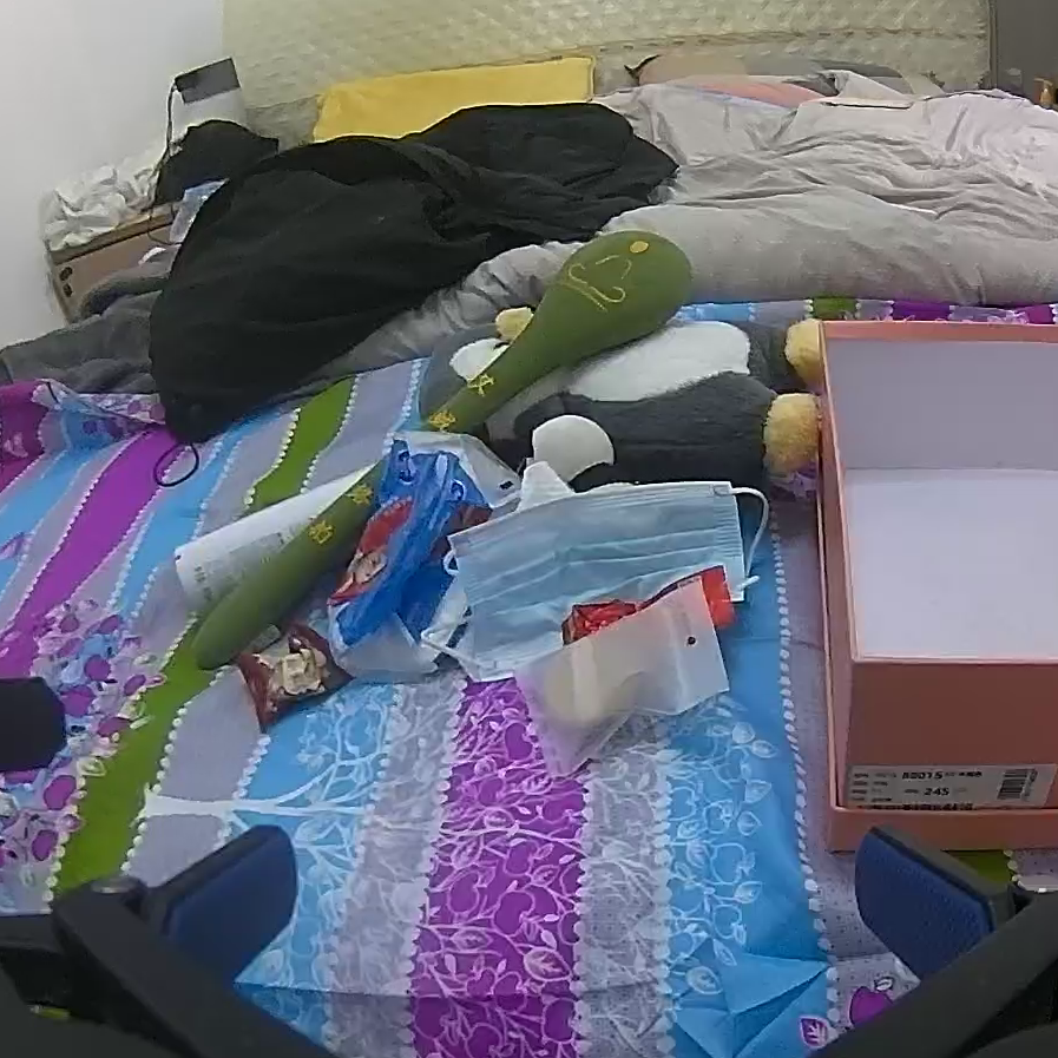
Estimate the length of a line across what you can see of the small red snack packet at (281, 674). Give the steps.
Real size ≈ 5.7 cm
Opposite edges: (250, 692), (330, 648)
Apparent size = √((330 - 250)² + (692 - 648)²) = 91 px
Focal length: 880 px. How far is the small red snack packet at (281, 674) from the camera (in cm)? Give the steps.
Depth = focal length × real size / apparent size = 880 × 5.7 / 91 = 55.1 cm
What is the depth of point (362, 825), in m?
0.440
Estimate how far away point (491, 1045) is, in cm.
35.3
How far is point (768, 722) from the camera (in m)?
0.440
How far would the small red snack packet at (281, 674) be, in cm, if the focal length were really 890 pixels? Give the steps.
Depth = focal length × real size / apparent size = 890 × 5.7 / 91 = 55.7 cm
